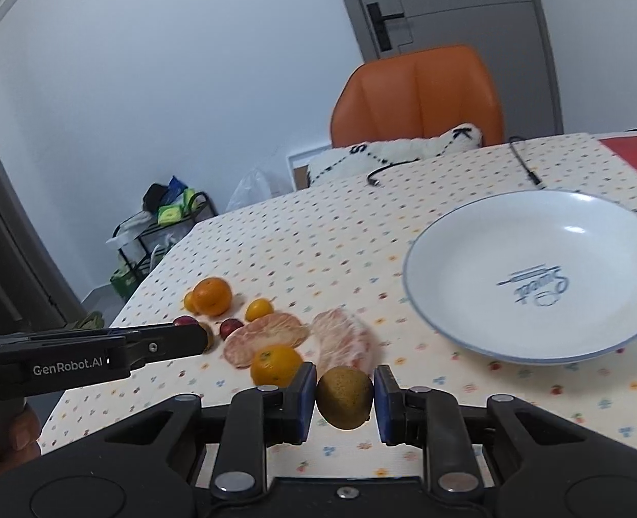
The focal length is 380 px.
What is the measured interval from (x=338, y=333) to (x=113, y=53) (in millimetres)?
2187

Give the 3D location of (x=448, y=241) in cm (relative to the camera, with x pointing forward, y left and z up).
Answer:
(31.6, -11.2, 1.6)

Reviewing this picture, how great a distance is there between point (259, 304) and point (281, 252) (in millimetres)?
133

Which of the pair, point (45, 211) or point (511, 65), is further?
point (45, 211)

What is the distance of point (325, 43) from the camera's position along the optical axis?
61.70 inches

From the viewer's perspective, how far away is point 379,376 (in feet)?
0.38

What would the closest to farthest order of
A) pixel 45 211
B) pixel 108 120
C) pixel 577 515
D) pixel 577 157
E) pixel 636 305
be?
pixel 577 515 → pixel 636 305 → pixel 577 157 → pixel 108 120 → pixel 45 211

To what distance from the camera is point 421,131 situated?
96.7 centimetres

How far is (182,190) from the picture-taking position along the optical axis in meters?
2.02

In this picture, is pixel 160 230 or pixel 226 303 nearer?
pixel 226 303

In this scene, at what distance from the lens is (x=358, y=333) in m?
0.27

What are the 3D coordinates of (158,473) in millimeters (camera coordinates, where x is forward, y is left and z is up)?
(54, 29, -36)

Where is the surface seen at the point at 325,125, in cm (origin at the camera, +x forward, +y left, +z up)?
(177.8, -2.8, 65.1)

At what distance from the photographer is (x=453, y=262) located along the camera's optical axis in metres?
0.31

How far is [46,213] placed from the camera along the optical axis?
2.27 meters

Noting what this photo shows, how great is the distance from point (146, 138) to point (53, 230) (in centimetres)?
115.5

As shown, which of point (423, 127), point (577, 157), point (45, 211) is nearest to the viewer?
point (577, 157)

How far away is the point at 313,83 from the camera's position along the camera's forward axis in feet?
5.51

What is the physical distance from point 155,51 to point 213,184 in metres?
0.82

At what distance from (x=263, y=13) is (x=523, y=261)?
174.9cm

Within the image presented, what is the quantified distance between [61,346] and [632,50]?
140.5cm

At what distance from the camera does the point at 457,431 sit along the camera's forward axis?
0.07 meters

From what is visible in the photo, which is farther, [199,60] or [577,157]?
[199,60]
